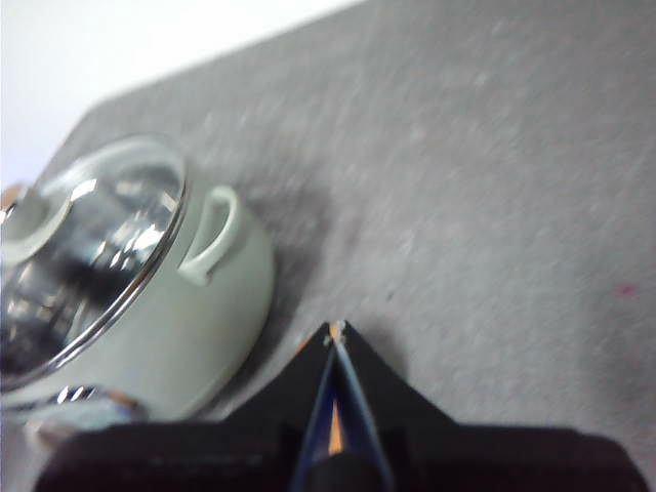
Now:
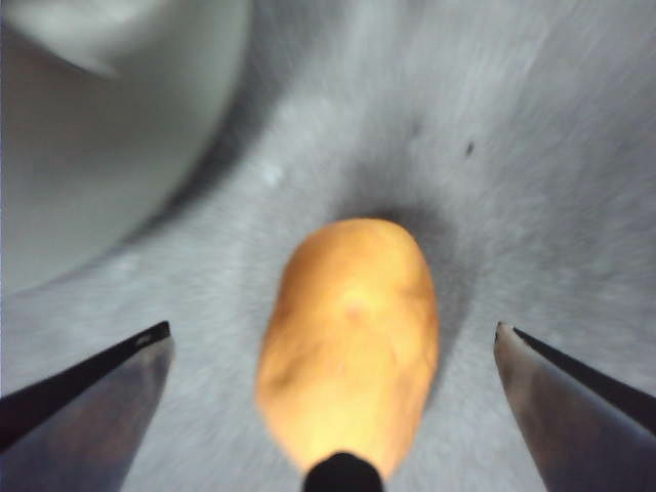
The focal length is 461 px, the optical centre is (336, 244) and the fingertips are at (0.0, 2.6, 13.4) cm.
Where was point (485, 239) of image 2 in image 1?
[407, 335]
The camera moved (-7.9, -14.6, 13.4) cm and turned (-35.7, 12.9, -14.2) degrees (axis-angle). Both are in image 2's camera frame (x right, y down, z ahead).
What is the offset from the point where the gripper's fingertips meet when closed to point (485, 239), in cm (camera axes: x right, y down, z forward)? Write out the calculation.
In image 1: (407, 335)
Lens distortion: small
Without the rotation = (407, 335) rotated by (35.7, -12.9, 14.2) degrees = (314, 38)
Shift in y = 38 - 239 = -201 px
Pixels from centre = 38 - 244 = -206 px
Depth = (focal length * move down - pixels from centre * move ahead) / shift = (461 * (-14.6) - (-206) * 13.4) / (-201) = (-6730.6 - (-2760.4)) / (-201) = -3970.2 / (-201) = 19.8 cm
Right of the camera = (x - centre x) * depth / focal length = (485 - 336) * 19.8 / 461 = 6.4 cm
Down from the camera = (y - centre y) * depth / focal length = (239 - 244) * 19.8 / 461 = -0.2 cm
Offset = (right, down, depth) - fingertips = (6.4, -0.2, 19.8) - (0.0, 2.6, 13.4) = (6.4, -2.8, 6.4) cm
Between the fingers? no
